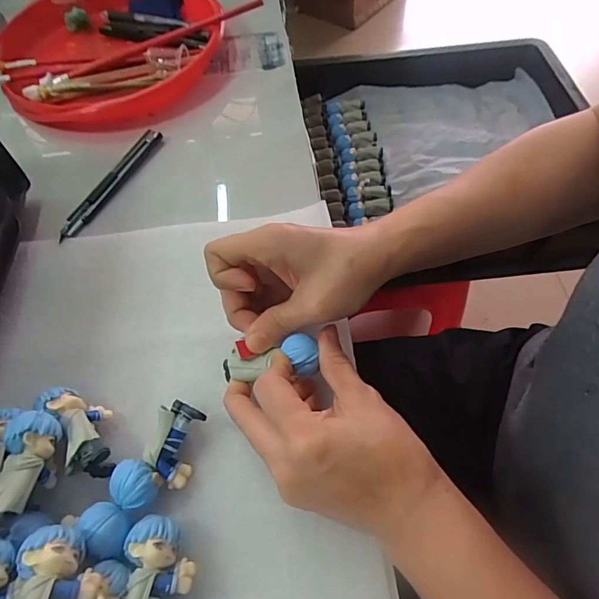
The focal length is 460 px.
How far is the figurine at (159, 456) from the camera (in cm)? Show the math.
Edge pixels: (199, 410), (123, 510)
Real span across the line of sight ≈ 7.2 cm
Span in pixels = √((199 - 123)² + (510 - 410)²) = 126 px
Distance = focal length × real span / span in pixels = 460 × 7.2 / 126 = 26.3 cm
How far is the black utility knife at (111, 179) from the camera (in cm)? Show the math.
Edge pixels: (159, 131), (59, 241)
Real span across the line of sight ≈ 13.1 cm
Span in pixels = √((159 - 59)² + (241 - 131)²) = 149 px
Distance = focal length × real span / span in pixels = 460 × 13.1 / 149 = 40.4 cm
